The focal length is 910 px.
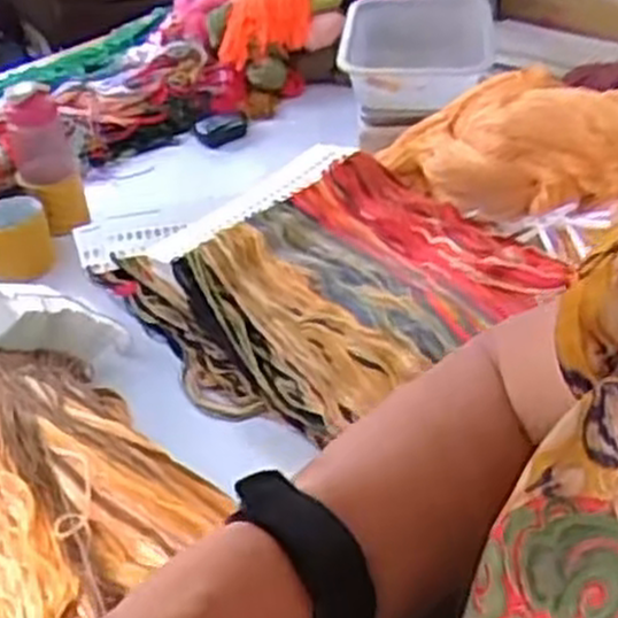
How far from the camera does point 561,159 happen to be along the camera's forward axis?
3.553ft

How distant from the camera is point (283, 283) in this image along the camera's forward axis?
3.090 ft

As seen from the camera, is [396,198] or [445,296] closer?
[445,296]

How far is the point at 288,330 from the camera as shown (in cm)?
91.3

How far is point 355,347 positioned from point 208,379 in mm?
174

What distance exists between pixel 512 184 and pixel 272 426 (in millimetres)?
459

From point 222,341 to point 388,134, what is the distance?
50.0cm

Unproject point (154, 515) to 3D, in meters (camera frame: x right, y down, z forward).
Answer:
(-0.122, 0.161, 0.709)

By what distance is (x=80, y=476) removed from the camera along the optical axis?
0.728 metres

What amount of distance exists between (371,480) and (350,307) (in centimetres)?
53.6

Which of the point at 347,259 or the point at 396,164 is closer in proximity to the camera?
the point at 347,259

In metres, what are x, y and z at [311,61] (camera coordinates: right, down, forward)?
(0.003, -0.425, 1.559)

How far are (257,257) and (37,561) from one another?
15.88 inches

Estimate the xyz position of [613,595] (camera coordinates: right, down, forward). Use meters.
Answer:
(0.078, 0.074, 0.243)

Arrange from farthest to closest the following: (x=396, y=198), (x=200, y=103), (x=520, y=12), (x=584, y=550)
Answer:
(x=520, y=12) → (x=200, y=103) → (x=396, y=198) → (x=584, y=550)

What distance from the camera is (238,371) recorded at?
93.6 cm

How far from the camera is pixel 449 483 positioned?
0.360 m

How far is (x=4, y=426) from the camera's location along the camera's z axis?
0.760 metres

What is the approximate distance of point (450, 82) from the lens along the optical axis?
52.90 inches

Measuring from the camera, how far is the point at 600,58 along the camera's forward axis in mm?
1447

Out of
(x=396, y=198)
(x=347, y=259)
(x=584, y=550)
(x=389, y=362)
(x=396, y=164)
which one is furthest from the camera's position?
(x=396, y=164)

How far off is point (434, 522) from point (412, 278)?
1.908 feet

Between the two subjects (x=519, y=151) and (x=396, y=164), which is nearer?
(x=519, y=151)
